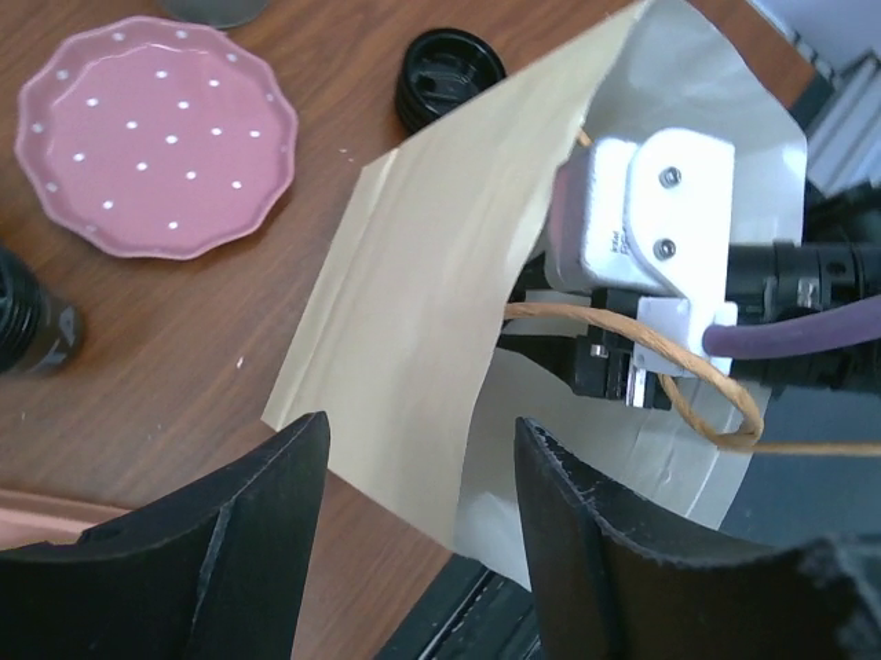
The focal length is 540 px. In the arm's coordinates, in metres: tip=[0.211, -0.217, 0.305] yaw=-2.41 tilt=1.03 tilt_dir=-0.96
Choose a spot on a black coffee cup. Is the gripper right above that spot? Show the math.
Black coffee cup: at (41, 326)
Going straight down, the gripper lands at: (365, 427)
Gap right in the image ≈ -0.198 m
Gap up in the image ≈ 0.059 m
Image right, in the arm's axes = (cos(yaw), sin(yaw)) = (cos(-2.41), sin(-2.41)) = (-0.744, -0.668)
Image up, in the arm's axes = (-sin(yaw), cos(yaw)) = (0.668, -0.744)
Move = gap right × image right + gap up × image up = -0.198 × (-0.744, -0.668) + 0.059 × (0.668, -0.744) = (0.187, 0.088) m
New position = tip + move = (0.211, -0.217) + (0.187, 0.088) = (0.398, -0.129) m
Distance to move = √(0.187² + 0.088²) = 0.207 m
Lined up (within 0.02 m)? 0.207 ≥ 0.02, so no
